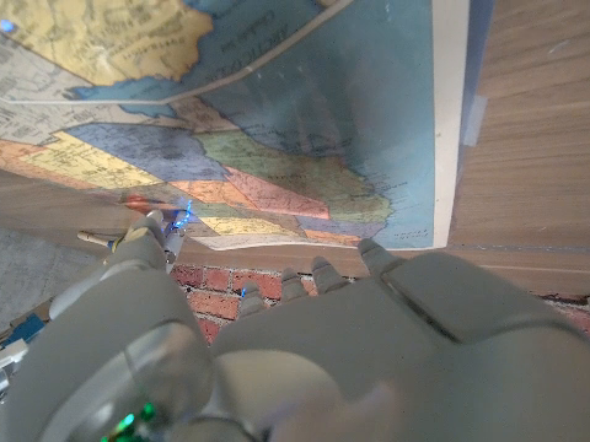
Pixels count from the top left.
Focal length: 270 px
which is deeper the point at (489, 68) or the point at (229, 274)
Answer:
point at (229, 274)
which is deeper the point at (125, 220) or the point at (479, 54)
Answer:
point at (125, 220)
which is deeper the point at (237, 263) or the point at (214, 251)
Answer:
point at (237, 263)
